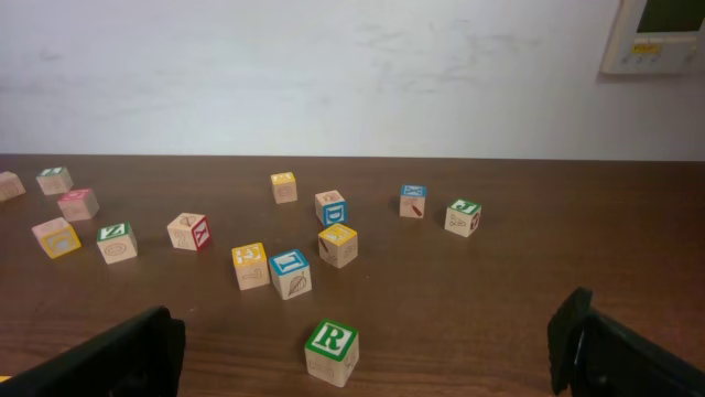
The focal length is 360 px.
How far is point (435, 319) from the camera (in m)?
0.311
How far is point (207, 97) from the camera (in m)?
0.601
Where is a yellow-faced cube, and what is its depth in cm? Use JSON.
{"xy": [336, 237], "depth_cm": 36.7}
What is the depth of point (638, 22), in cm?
49.7
